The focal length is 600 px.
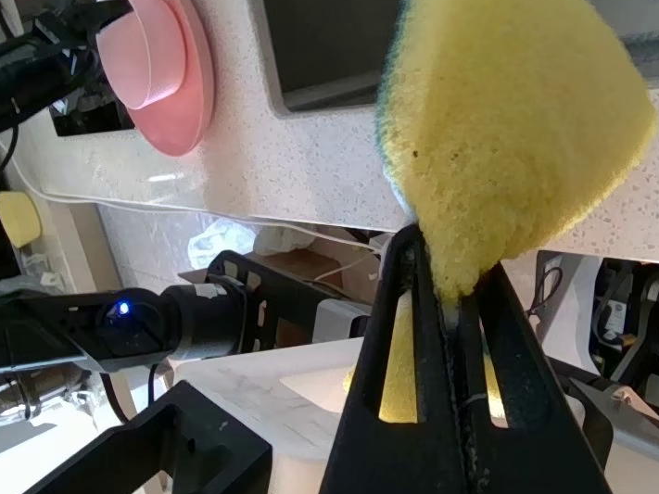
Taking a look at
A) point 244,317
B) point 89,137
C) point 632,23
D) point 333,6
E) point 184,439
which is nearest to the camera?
point 184,439

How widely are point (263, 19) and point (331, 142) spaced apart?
0.13 metres

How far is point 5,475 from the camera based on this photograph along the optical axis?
10.188ft

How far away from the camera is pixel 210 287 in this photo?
0.70 metres

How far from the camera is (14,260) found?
1.40 metres

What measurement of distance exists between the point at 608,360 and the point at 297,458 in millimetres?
954

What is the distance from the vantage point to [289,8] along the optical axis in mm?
563

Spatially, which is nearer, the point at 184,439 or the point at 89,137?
the point at 184,439

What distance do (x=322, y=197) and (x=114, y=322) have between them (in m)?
0.25

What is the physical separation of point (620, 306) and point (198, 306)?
0.77m

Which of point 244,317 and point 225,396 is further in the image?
point 244,317

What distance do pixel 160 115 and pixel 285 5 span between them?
0.608ft

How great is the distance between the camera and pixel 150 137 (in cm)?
67.9

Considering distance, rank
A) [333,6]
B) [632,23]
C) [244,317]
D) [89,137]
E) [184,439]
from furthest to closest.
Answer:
[89,137] > [244,317] > [333,6] > [632,23] > [184,439]

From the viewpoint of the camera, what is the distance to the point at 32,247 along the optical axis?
1.33 meters

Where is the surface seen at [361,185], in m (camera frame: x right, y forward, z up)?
(0.027, 0.498, 0.051)

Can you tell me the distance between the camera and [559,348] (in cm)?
115.3

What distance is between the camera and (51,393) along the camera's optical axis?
4.275ft

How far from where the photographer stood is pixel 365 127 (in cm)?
47.4

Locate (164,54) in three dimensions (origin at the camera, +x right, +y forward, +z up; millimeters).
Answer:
(-155, 590, 183)

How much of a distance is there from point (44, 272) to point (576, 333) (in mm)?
1124

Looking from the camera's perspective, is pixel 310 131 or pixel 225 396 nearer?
pixel 225 396

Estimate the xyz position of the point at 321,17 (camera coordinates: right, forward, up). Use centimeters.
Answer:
(-0.7, 58.9, 22.2)
